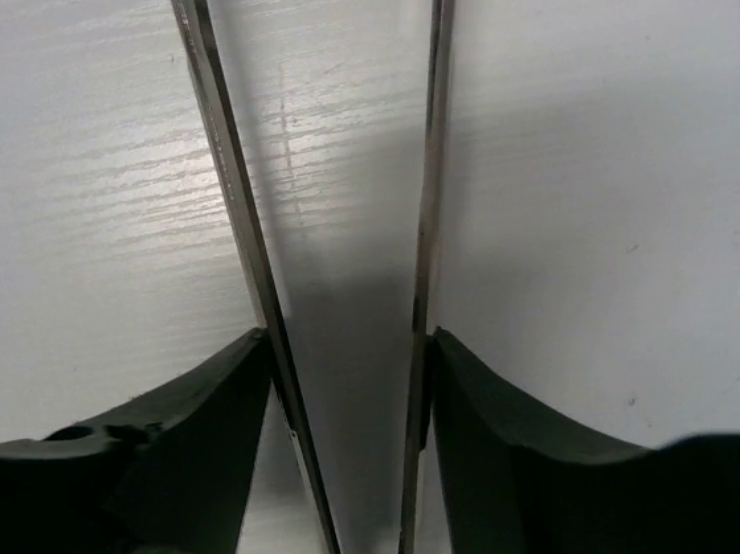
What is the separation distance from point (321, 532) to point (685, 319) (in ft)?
0.421

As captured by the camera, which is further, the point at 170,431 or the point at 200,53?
the point at 200,53

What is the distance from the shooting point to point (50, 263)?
145mm

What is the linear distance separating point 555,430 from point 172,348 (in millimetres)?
112

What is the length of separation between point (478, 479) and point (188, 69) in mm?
121

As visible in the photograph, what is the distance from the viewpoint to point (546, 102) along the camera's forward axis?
0.454 ft

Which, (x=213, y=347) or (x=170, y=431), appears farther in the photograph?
(x=213, y=347)

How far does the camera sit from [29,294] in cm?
14.6

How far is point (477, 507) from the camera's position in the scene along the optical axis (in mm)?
78

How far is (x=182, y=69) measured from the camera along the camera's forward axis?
13.6cm

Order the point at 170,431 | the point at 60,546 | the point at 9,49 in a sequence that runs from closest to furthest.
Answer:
the point at 60,546, the point at 170,431, the point at 9,49

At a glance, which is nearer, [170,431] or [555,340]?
[170,431]

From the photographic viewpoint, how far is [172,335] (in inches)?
5.88

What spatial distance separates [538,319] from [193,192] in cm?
10.3

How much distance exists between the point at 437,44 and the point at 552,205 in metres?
0.053

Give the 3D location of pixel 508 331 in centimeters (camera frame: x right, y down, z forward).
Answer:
(4.0, 1.6, 15.0)

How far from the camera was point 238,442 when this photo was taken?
0.356 feet

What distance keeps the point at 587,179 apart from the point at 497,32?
0.046 metres

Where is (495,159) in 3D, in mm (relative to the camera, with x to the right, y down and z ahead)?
(34, -32, 141)

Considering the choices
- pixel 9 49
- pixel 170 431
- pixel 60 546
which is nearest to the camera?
pixel 60 546

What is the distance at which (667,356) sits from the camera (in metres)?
0.152

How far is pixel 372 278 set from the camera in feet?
0.482

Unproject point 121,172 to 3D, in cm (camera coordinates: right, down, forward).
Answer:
(-6.8, -2.8, 14.0)
